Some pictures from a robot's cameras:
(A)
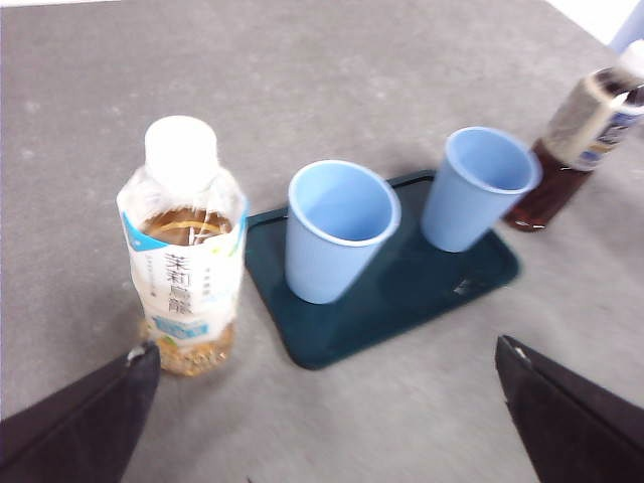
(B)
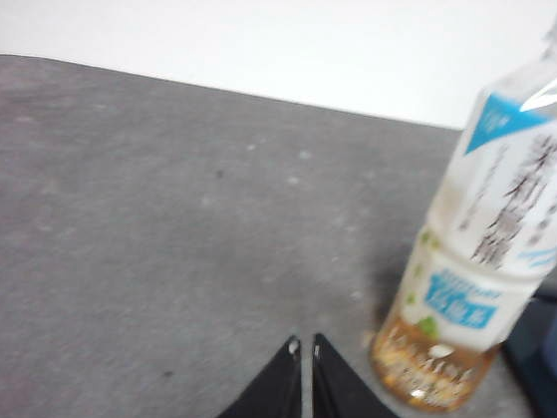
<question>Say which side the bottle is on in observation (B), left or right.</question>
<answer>Right</answer>
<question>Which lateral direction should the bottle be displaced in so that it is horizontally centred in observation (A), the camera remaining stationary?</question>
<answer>Left</answer>
